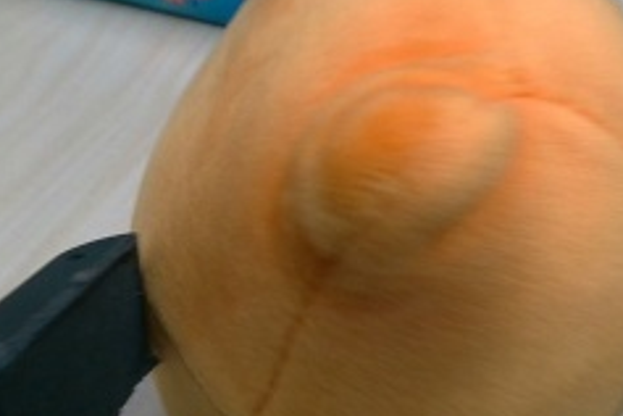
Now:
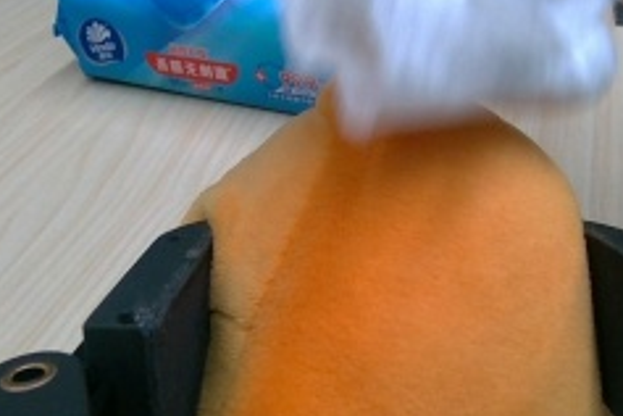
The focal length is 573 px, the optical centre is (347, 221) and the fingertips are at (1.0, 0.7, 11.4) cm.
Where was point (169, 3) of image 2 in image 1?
out of view
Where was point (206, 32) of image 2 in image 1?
out of view
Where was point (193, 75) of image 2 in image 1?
out of view
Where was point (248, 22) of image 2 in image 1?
out of view
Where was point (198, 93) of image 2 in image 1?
[168, 7]
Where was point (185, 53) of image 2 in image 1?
out of view
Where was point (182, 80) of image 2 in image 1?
out of view
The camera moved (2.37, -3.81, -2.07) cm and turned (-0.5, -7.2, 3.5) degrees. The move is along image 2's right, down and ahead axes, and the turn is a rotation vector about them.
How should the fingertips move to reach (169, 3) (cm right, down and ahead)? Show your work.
Same point in image 1: out of view, so can't triangulate
Depth by eye ≈ 30.8 cm
Right of the camera = (x − centre x) × depth / focal length = (169 − 347) × 30.8 / 573 = -9.6 cm
Down from the camera = (y − centre y) × depth / focal length = (3 − 221) × 30.8 / 573 = -11.7 cm
From the fingertips = (right, down, depth) − fingertips = (-9.6, -11.7, 30.8) − (1.0, 0.7, 11.4) = (-10.6, -12.4, 19.4) cm
Would the fingertips close on that exact spot? no
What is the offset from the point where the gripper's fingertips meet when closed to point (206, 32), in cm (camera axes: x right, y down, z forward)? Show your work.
Same point in image 1: out of view, so can't triangulate
Depth by eye ≈ 30.7 cm
Right of the camera = (x − centre x) × depth / focal length = (206 − 347) × 30.7 / 573 = -7.6 cm
Down from the camera = (y − centre y) × depth / focal length = (32 − 221) × 30.7 / 573 = -10.1 cm
From the fingertips = (right, down, depth) − fingertips = (-7.6, -10.1, 30.7) − (1.0, 0.7, 11.4) = (-8.6, -10.8, 19.3) cm
Would the fingertips close on that exact spot? no
